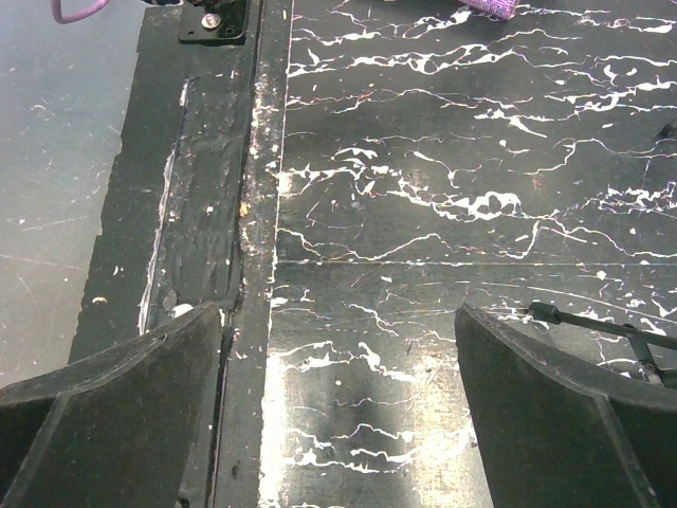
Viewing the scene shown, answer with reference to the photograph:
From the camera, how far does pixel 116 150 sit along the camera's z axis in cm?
38.2

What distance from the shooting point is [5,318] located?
1.086 feet

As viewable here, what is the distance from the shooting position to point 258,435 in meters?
0.294

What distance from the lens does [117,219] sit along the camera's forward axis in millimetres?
356

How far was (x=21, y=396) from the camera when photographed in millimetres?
67

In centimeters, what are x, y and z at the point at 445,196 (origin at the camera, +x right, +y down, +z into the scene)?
(9.0, -5.2, 34.9)

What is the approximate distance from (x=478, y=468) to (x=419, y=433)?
0.145 ft

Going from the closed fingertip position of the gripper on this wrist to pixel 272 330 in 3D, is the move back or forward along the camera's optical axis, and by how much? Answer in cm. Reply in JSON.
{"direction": "forward", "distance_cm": 16.8}

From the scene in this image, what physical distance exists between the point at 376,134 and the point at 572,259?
0.638 feet

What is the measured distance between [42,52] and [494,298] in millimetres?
509

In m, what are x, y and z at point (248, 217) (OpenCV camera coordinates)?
(-0.079, -0.035, 0.362)

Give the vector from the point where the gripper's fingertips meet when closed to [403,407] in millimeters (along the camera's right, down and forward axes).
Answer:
(47, 86, 144)

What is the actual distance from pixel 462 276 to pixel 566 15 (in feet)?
0.997

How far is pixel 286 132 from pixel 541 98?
9.33 inches

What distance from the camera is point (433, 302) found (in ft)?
1.044

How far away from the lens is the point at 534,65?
0.393 meters

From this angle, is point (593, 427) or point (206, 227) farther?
point (206, 227)

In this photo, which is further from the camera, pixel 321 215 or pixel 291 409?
pixel 321 215

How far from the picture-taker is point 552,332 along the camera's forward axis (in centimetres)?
30.6

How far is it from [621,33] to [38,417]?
52.7cm

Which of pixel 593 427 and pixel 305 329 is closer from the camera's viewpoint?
pixel 593 427

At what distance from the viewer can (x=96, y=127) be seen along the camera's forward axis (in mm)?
393

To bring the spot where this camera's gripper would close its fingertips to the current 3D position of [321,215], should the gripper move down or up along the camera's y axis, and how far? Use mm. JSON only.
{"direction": "up", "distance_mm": 56}

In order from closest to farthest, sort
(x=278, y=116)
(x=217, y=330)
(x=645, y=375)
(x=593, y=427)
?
(x=593, y=427), (x=217, y=330), (x=645, y=375), (x=278, y=116)

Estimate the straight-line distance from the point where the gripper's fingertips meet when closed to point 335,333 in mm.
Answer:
169

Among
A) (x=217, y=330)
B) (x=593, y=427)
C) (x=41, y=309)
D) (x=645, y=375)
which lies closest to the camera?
(x=593, y=427)

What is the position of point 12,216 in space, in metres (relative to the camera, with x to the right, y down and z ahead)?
(-0.290, -0.037, 0.364)
